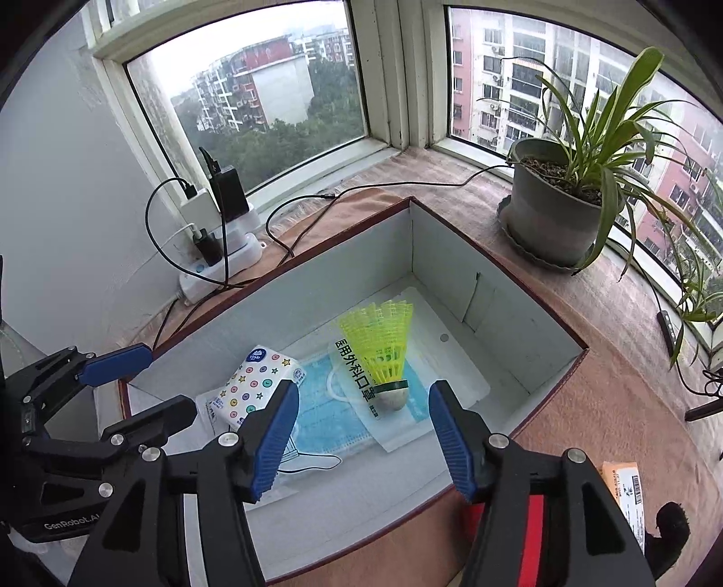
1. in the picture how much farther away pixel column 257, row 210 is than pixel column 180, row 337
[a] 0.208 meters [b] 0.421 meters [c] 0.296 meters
a
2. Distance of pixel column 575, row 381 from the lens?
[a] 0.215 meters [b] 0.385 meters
a
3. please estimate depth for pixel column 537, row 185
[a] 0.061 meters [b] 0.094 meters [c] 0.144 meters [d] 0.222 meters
d
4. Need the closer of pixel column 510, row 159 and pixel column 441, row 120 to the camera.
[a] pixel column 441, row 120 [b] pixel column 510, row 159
b
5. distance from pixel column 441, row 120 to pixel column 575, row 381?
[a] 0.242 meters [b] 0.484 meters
b
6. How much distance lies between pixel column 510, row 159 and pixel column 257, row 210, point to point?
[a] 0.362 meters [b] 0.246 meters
a
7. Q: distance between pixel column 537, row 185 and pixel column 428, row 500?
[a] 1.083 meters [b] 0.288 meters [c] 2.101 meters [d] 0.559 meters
b
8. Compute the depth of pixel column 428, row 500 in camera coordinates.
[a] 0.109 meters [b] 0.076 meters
a
